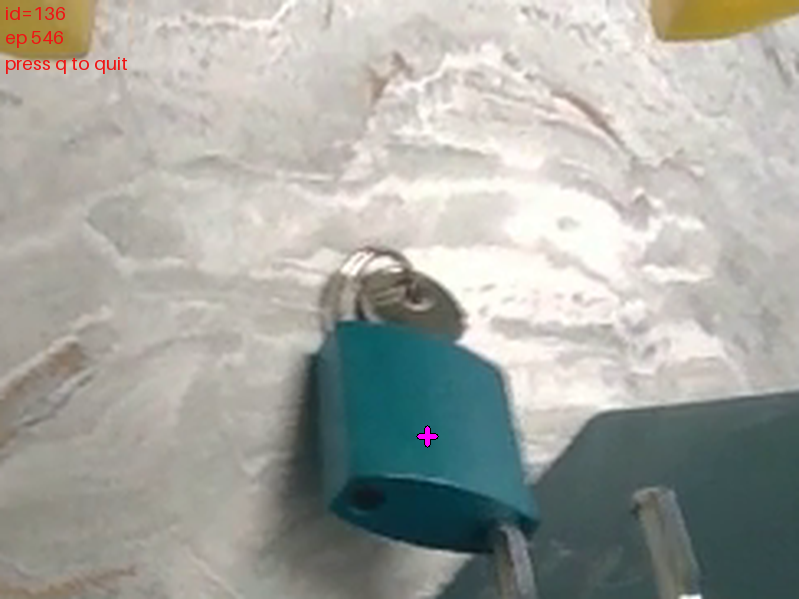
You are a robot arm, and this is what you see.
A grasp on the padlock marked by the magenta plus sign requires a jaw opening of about 2.3 centimeters.
